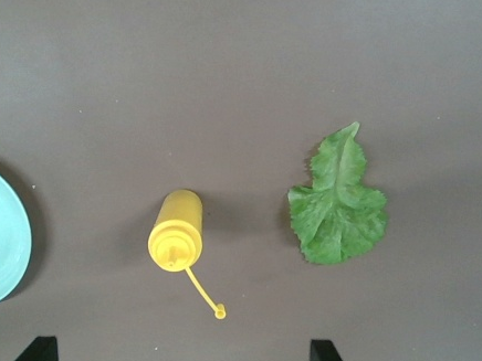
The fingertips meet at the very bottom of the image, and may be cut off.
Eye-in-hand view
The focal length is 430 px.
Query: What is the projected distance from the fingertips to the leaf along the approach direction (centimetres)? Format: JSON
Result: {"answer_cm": 34.4}
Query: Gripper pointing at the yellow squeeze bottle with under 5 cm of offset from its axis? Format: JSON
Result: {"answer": true}
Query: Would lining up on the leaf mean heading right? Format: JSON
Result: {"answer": true}
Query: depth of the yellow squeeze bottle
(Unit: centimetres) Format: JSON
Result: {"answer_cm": 36.2}
